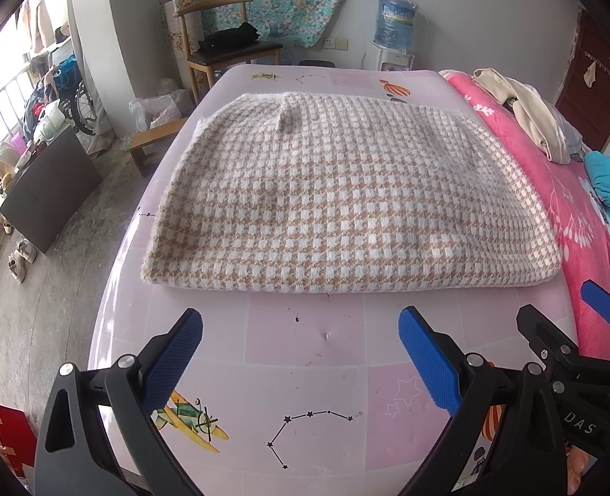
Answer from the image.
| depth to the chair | 858 mm |
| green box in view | no |
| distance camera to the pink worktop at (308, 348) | 191 mm |
